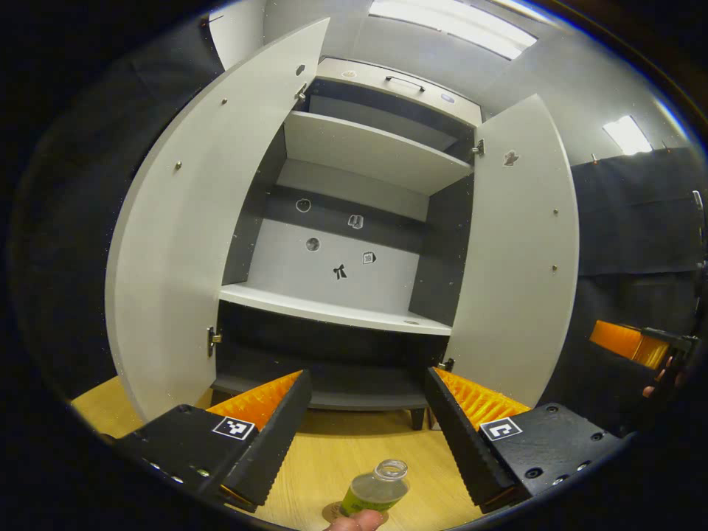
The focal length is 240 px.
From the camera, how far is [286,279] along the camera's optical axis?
0.631m

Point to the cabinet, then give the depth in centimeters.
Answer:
[342, 296], 66.5 centimeters

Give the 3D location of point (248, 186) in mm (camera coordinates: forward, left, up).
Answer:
(341, 176, 147)

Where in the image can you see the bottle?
[377,487]

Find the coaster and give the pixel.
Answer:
(333, 512)

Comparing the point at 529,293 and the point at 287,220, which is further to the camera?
the point at 287,220

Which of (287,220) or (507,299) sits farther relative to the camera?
(287,220)

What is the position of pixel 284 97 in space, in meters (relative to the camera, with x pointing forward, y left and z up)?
(0.302, 0.130, 0.335)

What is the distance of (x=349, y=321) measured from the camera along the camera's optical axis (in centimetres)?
40.5

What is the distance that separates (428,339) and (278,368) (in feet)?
1.206

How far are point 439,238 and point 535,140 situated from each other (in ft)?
1.248

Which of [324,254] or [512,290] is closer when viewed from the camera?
[512,290]

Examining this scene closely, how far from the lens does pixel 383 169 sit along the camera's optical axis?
59.4 cm

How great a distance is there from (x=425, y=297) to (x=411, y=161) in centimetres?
40.5

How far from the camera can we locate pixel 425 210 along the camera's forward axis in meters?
0.701

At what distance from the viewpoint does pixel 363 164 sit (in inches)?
23.33

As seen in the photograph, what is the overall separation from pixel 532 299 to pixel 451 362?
0.744 feet

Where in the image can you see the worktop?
(334, 450)

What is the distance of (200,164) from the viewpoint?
0.172 m

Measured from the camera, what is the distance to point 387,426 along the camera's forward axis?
0.455 m

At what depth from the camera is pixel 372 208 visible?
0.663 metres
